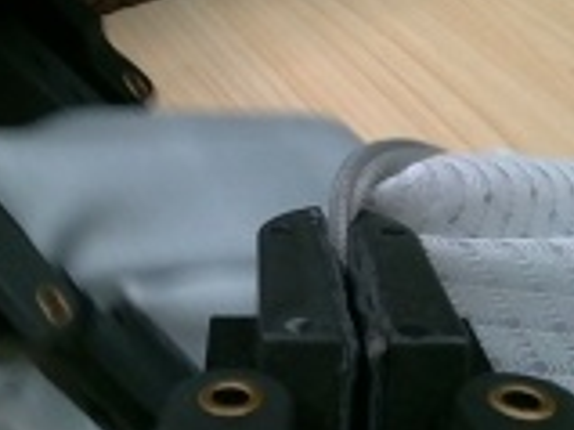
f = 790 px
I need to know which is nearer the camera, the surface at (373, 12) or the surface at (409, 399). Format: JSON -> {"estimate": "surface at (409, 399)"}
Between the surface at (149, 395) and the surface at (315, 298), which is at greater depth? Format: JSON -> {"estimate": "surface at (149, 395)"}
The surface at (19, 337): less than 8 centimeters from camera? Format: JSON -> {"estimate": false}
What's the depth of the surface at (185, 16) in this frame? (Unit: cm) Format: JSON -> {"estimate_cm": 34.8}
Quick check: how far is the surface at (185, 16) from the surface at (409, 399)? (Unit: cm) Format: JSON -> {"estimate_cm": 29.8}
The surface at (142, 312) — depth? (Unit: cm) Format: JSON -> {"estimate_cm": 13.3}
